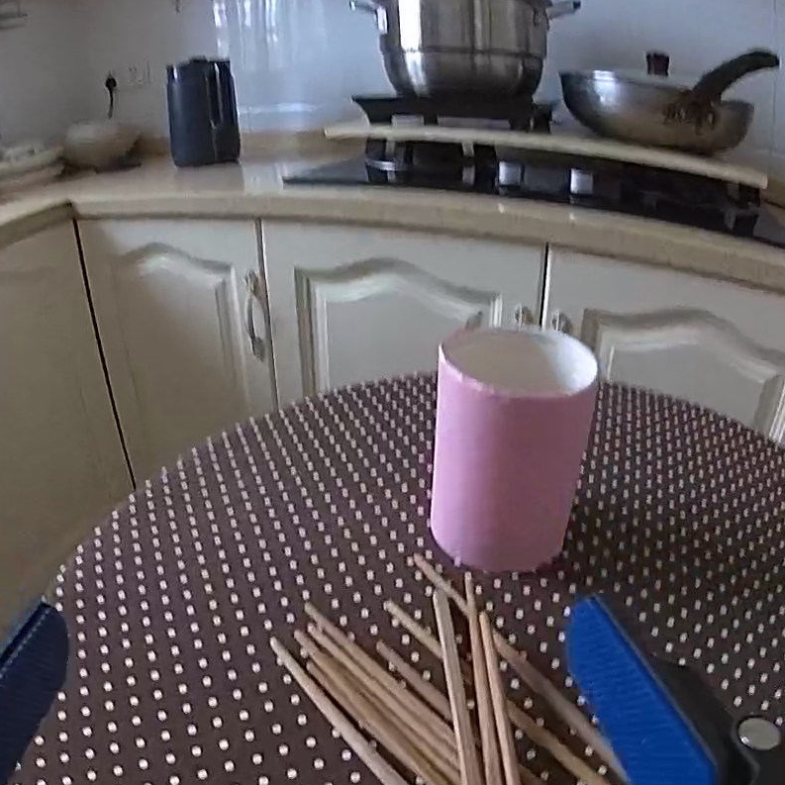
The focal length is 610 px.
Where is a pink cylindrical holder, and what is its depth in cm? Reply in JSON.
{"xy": [511, 452], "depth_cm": 26.5}
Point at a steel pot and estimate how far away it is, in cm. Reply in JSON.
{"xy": [464, 24], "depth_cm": 71.2}
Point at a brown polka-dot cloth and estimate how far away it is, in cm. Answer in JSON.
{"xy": [230, 560], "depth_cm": 32.6}
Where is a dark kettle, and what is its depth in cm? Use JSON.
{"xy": [203, 112], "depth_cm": 103.7}
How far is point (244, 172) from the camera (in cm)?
96.9
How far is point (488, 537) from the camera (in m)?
0.30
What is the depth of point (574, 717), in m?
0.22
